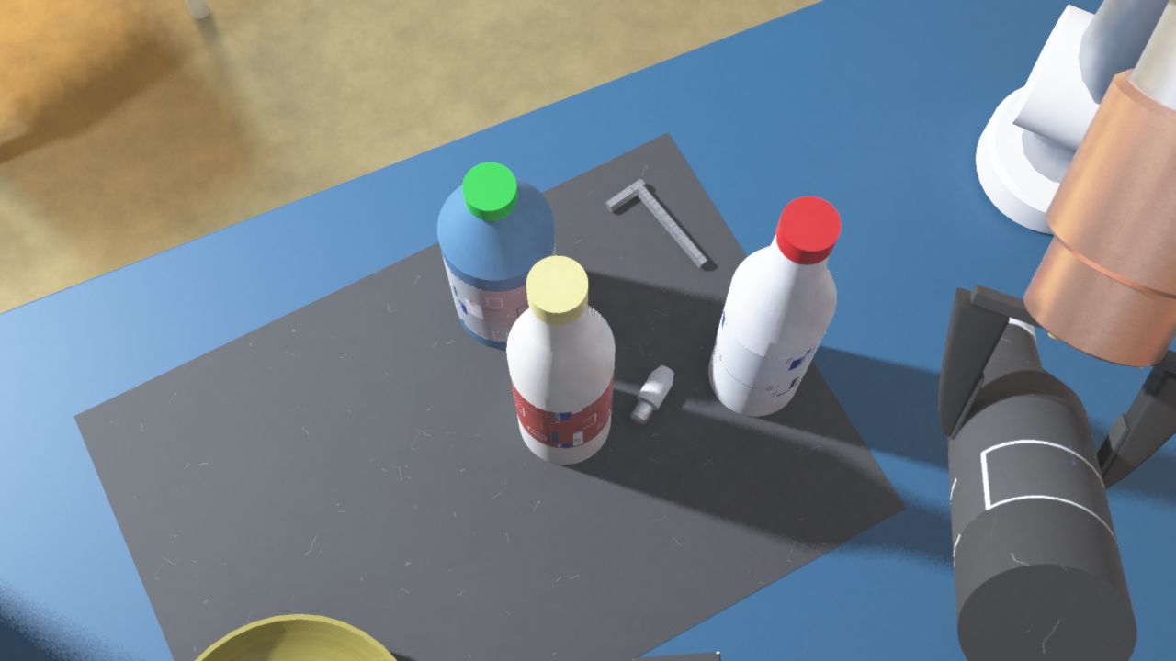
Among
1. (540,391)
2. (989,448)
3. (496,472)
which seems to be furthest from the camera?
(496,472)

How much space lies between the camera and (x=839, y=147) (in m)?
0.908

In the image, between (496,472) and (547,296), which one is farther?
(496,472)

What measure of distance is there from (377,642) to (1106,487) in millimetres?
420

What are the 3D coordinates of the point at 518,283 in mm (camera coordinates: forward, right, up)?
(753, -41, 28)

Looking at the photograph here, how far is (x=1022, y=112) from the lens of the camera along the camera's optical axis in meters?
0.796

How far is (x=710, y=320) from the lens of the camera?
2.824ft

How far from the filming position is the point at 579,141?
0.909 metres

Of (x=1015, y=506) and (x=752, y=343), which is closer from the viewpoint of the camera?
(x=1015, y=506)

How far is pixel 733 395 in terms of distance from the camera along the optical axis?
0.813m

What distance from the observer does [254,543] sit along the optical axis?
0.808 metres

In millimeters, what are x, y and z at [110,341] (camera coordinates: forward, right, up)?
(856, -320, -7)

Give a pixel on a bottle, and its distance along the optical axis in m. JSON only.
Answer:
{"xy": [776, 312], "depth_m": 0.690}

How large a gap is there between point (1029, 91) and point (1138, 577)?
1.025 feet

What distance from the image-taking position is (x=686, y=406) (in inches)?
33.06

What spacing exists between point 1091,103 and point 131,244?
1350 millimetres

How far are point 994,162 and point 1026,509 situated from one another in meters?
0.453

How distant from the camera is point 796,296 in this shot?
0.678 meters
